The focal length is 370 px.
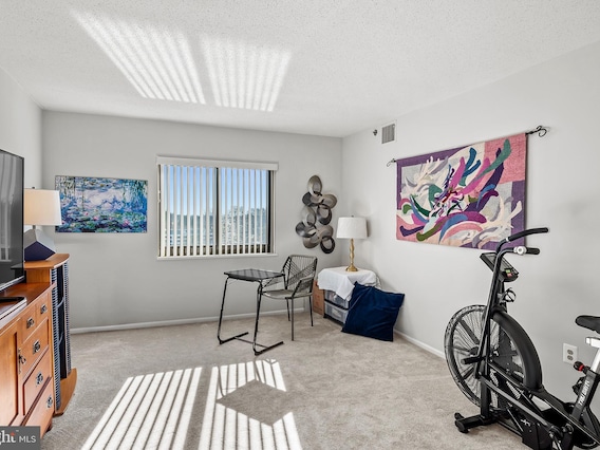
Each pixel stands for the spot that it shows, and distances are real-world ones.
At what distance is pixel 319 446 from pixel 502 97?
2.90 meters

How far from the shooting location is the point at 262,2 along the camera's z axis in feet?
6.56

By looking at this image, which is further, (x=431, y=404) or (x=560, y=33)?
(x=431, y=404)

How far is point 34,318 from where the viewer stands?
2.06 metres

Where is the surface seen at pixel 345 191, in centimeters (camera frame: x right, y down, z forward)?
(66, -47, 532)

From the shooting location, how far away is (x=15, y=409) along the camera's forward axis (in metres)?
1.76

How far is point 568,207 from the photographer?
2506 millimetres

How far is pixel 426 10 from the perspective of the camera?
204cm

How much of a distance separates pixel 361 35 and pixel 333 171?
3095mm

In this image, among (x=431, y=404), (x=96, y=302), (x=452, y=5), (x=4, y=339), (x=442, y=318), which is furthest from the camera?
(x=96, y=302)

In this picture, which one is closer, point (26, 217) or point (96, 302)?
point (26, 217)

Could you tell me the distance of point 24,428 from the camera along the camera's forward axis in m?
1.82

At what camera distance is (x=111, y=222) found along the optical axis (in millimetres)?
4344

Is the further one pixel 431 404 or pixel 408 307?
pixel 408 307

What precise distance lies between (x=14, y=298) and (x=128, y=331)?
263 cm

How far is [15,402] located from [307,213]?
393 cm

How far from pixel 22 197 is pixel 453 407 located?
10.4ft

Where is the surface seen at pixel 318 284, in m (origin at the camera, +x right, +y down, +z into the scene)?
(0.25, 0.79, 4.94)

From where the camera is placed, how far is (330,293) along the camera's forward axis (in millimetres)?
4796

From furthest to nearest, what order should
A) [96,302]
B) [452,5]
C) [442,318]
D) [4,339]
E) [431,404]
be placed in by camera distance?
[96,302], [442,318], [431,404], [452,5], [4,339]

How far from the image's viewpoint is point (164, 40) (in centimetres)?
244

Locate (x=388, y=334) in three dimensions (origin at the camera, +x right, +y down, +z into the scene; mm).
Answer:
(957, 1185, 4038)

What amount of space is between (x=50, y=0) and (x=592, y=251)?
11.5 feet
